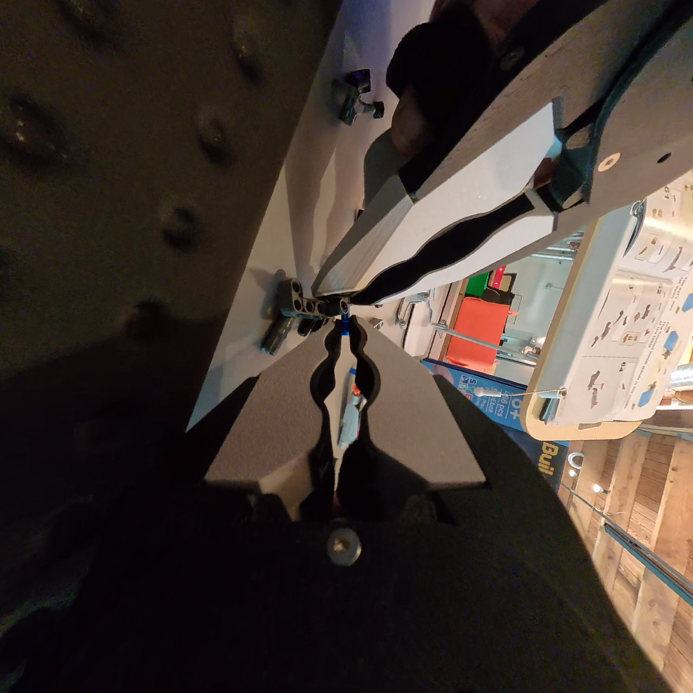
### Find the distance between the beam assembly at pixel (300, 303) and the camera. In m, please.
0.130 metres

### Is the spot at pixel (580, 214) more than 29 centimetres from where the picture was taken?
no

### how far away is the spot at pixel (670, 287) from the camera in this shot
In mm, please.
337 millimetres

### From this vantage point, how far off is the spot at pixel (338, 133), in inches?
5.4 inches

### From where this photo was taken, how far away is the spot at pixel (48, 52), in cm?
4.1 centimetres

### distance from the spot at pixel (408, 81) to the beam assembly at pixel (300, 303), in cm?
8.7 centimetres

